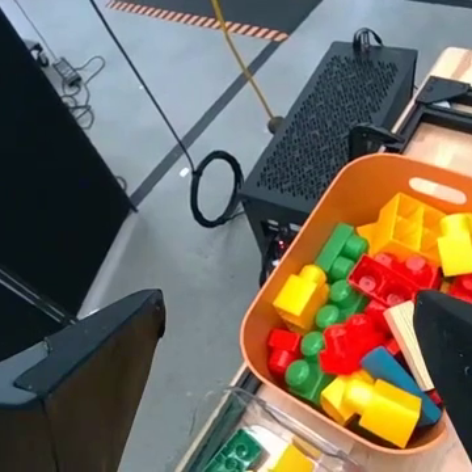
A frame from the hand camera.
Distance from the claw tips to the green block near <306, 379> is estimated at 30.3 centimeters.
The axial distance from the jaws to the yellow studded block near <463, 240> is 29.4 centimeters.
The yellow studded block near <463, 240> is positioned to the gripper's right.
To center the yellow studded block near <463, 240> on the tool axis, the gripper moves 19.8 centimeters to the right and 8.6 centimeters down.
